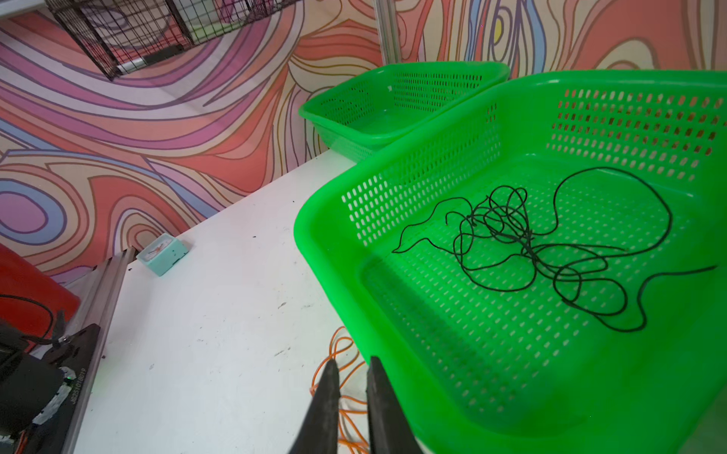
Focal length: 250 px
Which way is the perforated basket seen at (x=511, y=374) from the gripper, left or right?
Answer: Easy: right.
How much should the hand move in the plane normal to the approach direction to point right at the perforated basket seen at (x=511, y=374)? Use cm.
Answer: You'd move 12.2 centimetres right and 8.9 centimetres down.
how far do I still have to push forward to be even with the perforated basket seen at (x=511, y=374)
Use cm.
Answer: Roughly 5.9 centimetres.
